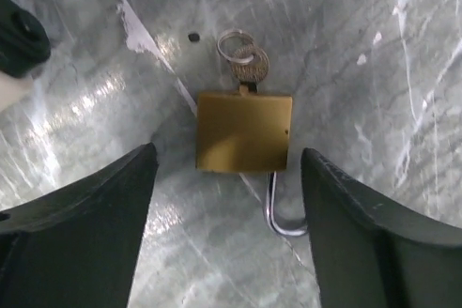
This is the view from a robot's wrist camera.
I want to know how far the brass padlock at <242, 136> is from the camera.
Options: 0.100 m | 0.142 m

0.142 m

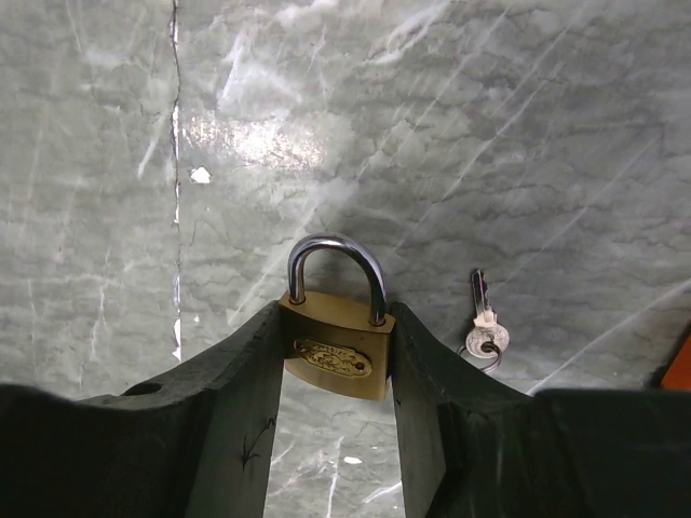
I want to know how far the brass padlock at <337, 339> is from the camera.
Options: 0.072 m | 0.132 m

0.132 m

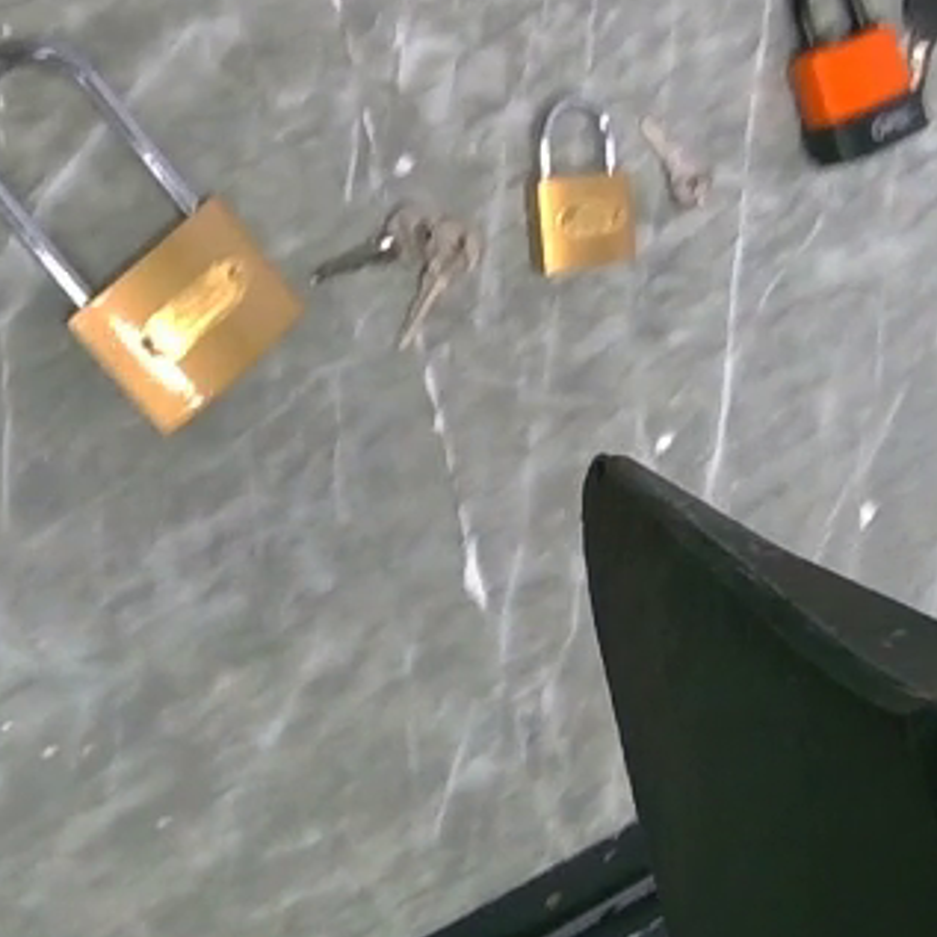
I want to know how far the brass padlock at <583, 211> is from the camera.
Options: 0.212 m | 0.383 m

0.383 m

